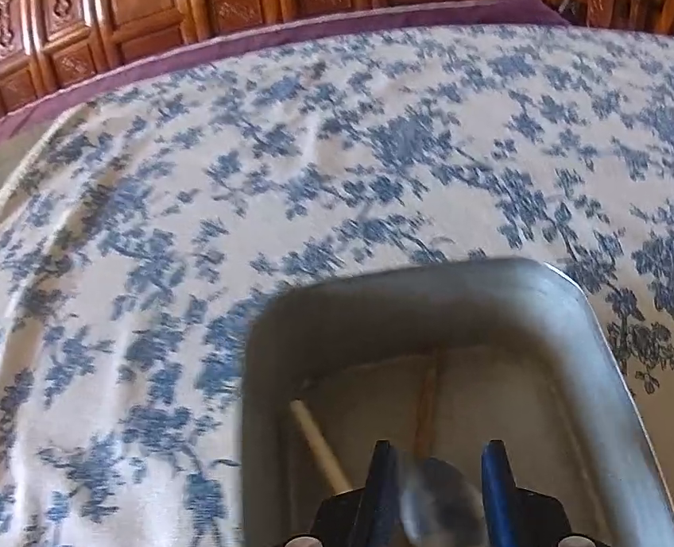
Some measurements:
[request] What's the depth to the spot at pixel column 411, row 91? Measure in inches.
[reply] 16.4 inches.
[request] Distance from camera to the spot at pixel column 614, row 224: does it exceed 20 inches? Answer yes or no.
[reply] No.
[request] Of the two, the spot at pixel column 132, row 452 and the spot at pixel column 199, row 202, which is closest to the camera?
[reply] The spot at pixel column 132, row 452.
